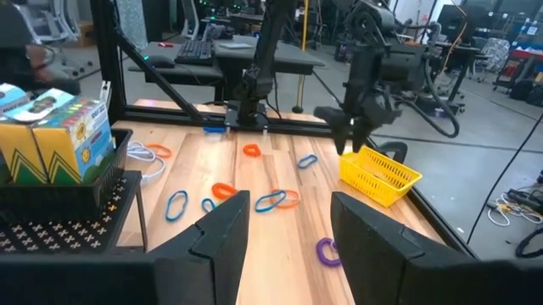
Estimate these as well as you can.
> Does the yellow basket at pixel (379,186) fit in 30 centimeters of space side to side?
Yes.
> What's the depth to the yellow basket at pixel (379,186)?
0.558 meters.
